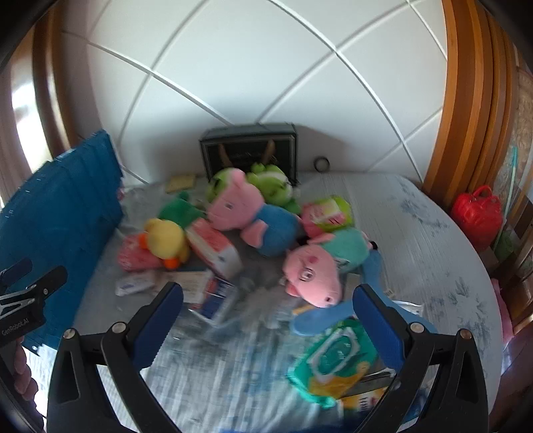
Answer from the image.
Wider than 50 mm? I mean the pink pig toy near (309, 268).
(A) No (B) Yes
B
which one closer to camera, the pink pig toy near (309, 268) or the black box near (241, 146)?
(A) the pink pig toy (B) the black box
A
